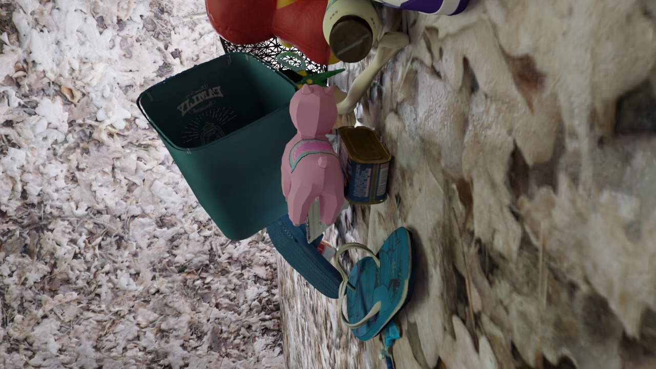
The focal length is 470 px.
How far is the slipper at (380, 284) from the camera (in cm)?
59.5
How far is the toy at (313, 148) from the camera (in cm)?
56.5
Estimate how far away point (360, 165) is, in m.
0.552
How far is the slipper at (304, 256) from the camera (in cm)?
86.3
